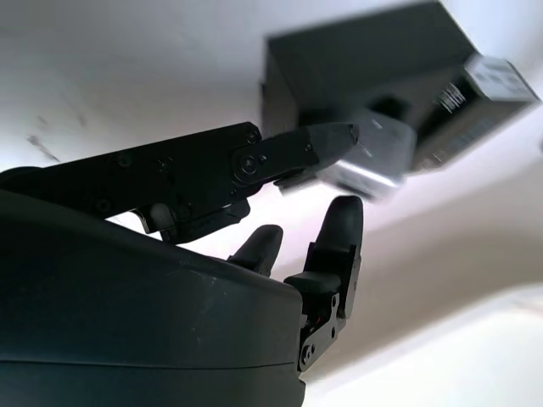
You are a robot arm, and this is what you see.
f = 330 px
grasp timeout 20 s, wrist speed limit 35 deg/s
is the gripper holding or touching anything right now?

One fingertip overlaps a blurry grey block-like item, but it's not clear whether they're in contact.

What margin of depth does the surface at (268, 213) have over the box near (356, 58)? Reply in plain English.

Around 236 millimeters, I think.

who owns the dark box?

can't tell from the photo

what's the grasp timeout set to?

20 s

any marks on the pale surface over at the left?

Yes, there are a few small dark scuff-like marks on it.

